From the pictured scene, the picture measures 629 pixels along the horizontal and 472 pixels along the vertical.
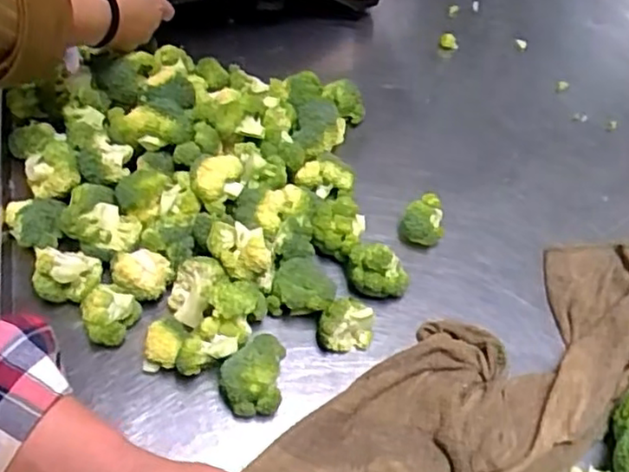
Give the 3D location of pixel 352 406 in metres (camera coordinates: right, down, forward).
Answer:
(0.030, 0.137, 0.539)

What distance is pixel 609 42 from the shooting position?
0.90m

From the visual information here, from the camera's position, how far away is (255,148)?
65.2cm

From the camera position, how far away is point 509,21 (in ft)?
2.95

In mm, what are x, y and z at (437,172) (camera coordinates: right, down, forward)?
(134, -69, 723)

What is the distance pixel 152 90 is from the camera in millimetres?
657

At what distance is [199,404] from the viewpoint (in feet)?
1.79

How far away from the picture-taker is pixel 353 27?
0.85 m

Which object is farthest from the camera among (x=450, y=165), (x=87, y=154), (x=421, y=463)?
(x=450, y=165)

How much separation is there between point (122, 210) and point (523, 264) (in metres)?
0.39

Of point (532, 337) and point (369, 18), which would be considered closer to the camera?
point (532, 337)

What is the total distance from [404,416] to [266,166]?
263mm

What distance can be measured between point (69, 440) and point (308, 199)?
34.9cm

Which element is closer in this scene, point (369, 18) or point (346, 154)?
point (346, 154)

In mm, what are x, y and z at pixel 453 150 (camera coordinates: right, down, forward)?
(155, -95, 744)

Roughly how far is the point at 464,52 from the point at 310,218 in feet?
1.22

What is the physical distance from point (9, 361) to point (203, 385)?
8.60 inches

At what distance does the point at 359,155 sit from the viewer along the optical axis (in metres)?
0.73

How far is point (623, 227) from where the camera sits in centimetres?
69.7

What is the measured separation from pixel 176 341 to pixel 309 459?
140 mm

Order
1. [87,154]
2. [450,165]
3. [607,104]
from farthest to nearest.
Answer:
[607,104] > [450,165] > [87,154]

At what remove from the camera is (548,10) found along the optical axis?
0.93 meters

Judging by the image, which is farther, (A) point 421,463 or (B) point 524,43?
(B) point 524,43
